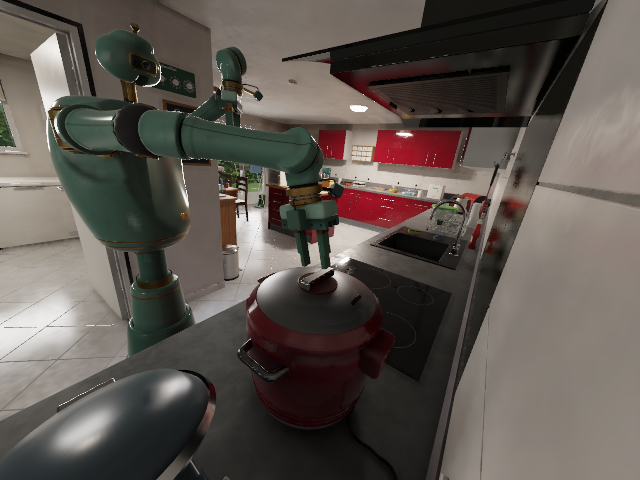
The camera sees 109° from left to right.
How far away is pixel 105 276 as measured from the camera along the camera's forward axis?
6.385 feet

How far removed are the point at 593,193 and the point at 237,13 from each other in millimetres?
2229

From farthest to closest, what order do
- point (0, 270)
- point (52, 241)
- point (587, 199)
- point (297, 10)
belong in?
point (52, 241) > point (0, 270) > point (297, 10) > point (587, 199)

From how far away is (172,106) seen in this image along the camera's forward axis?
174.7 centimetres

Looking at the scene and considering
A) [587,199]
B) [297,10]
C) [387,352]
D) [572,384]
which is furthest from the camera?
[297,10]

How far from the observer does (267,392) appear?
0.440 m

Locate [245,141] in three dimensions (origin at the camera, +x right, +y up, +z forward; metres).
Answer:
(-0.125, 0.166, 0.387)

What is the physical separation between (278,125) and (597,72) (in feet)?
23.715

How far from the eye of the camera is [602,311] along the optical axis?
3.65 inches

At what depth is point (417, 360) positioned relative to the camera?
0.675m

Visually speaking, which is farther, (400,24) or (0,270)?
(0,270)

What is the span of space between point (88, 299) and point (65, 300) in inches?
6.97

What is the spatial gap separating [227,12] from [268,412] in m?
2.285

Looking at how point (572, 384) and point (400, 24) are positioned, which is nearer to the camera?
point (572, 384)

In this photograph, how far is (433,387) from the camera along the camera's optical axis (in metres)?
0.603

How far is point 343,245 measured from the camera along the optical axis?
13.871 feet

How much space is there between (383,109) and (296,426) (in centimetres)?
446.0

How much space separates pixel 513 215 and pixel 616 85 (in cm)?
35.6

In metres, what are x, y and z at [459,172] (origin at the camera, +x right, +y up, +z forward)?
(2.756, 1.334, 4.551)

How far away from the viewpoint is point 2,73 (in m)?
2.918

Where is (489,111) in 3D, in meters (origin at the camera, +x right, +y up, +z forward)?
(0.571, 0.433, 0.775)

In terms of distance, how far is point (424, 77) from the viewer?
0.561 metres

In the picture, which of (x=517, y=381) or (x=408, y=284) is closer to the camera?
(x=517, y=381)
